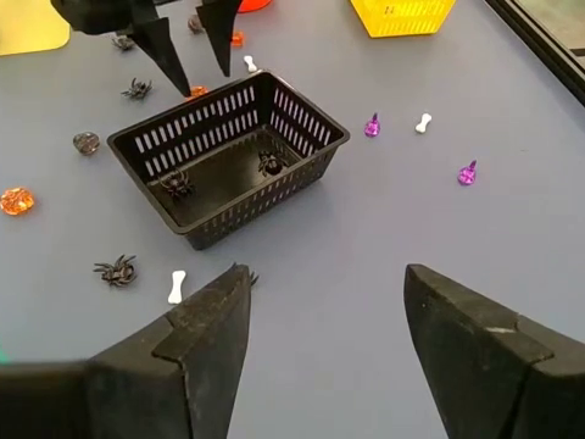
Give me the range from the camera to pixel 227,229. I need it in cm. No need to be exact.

~30 cm

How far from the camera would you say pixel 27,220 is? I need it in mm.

~316 mm

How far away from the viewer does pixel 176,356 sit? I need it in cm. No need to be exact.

~6 cm

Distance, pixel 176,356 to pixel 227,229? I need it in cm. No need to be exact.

~24 cm

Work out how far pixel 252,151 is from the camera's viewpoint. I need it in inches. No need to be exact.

~14 in

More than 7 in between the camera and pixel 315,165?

yes

